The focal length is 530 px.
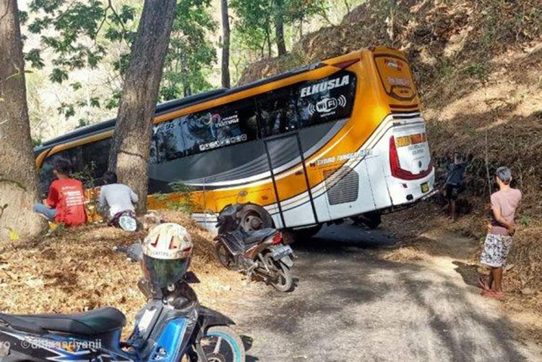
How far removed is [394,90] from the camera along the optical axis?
385 inches

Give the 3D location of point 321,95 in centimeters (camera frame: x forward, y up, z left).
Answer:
(1005, 164, -96)

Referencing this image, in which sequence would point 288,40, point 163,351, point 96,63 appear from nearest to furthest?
point 163,351 → point 96,63 → point 288,40

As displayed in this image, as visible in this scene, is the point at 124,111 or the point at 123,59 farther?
the point at 123,59

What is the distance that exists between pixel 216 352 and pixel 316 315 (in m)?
2.21

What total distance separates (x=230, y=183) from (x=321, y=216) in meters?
2.11

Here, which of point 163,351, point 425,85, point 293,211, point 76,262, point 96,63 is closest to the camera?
point 163,351

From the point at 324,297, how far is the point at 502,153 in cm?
716

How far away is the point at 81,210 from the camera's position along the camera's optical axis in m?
7.40

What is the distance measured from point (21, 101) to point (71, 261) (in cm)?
241

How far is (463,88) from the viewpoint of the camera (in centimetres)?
1727

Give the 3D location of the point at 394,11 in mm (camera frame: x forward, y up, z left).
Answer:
(21000, 6743, -4924)

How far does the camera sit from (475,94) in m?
16.6

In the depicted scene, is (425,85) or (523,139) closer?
(523,139)

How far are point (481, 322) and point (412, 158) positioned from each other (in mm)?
4267

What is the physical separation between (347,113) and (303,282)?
137 inches

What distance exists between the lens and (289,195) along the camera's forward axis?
1049 centimetres

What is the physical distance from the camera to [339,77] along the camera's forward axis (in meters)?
9.86

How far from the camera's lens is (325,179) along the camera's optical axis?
33.0ft

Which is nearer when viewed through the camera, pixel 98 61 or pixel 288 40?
pixel 98 61

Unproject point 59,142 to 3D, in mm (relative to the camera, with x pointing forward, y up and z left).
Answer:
(14008, 1011, 5635)

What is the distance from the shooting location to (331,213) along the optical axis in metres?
10.1

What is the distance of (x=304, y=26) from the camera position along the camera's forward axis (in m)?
44.0
